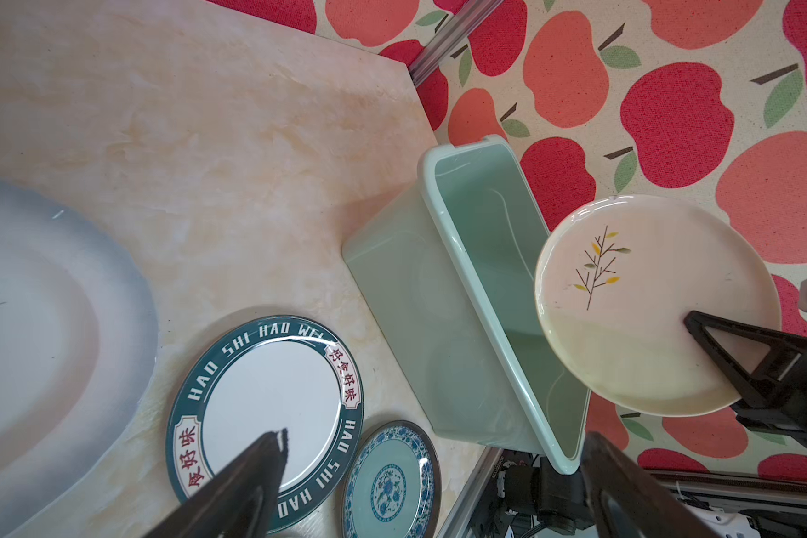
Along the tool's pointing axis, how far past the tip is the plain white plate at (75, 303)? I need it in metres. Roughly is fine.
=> about 0.12m
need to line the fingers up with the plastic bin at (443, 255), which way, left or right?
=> right
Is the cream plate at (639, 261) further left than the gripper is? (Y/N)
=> N
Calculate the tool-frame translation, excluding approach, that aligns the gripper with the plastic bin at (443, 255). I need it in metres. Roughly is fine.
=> 0.01m to the right, 0.04m down
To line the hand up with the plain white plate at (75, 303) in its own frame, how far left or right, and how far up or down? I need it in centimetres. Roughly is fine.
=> 26cm to the left, 3cm down
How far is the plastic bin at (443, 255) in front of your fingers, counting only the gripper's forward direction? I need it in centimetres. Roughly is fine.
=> about 23cm
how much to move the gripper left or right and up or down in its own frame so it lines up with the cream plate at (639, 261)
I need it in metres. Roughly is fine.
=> 0.22m to the right, 0.05m down
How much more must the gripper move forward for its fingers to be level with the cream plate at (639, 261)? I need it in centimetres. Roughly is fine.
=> about 23cm
